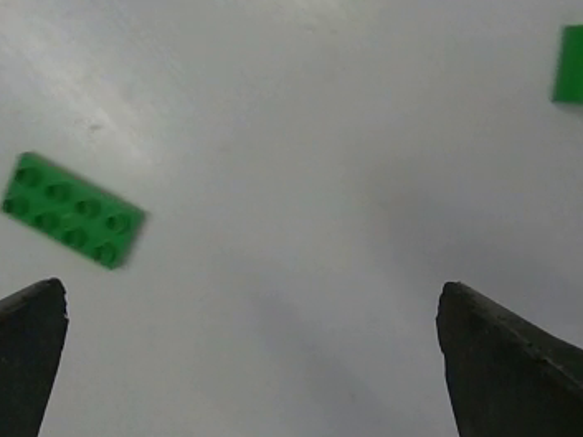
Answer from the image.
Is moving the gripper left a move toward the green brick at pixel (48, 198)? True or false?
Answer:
true
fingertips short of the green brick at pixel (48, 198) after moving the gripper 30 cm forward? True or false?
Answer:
false
